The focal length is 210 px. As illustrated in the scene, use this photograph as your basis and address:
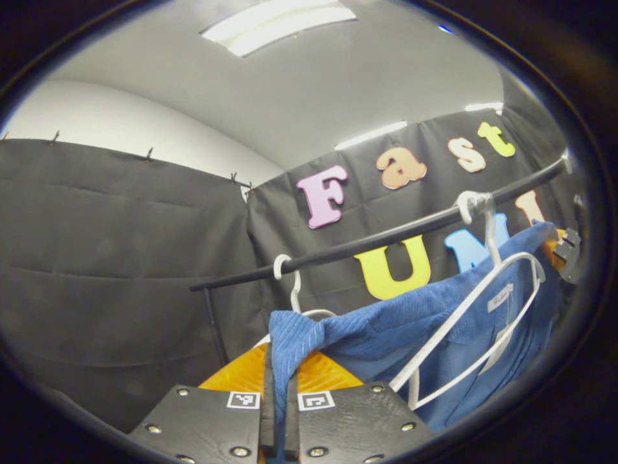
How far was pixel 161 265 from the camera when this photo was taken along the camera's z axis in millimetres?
685

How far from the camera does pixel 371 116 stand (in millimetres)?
2098

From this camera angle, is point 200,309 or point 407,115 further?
point 407,115

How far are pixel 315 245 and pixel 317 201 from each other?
0.276 metres

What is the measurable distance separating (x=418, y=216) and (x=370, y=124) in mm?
2059

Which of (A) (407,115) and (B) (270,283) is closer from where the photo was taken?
(B) (270,283)

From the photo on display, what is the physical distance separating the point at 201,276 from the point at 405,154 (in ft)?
4.030

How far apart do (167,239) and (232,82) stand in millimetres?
1845

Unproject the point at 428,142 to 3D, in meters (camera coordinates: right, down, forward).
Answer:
(0.673, -0.542, 0.891)

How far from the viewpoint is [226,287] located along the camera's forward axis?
908mm

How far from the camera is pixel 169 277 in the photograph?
69.3 cm

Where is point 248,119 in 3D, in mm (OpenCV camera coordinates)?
(-660, -1507, 2008)

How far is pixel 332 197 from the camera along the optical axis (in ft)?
3.471

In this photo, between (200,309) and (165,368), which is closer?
(165,368)

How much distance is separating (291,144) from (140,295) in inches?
104.06

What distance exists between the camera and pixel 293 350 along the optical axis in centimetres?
10.3

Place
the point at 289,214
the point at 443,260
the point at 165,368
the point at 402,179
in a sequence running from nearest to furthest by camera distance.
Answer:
the point at 165,368, the point at 443,260, the point at 402,179, the point at 289,214

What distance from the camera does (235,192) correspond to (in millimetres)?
1320

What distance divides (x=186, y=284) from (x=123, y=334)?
38.5cm

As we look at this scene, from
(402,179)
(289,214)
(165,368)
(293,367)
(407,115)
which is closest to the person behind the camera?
(293,367)

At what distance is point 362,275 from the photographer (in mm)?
854

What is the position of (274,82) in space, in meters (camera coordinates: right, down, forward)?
(-0.266, -1.688, 1.522)

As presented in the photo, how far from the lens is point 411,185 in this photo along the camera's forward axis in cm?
89.3
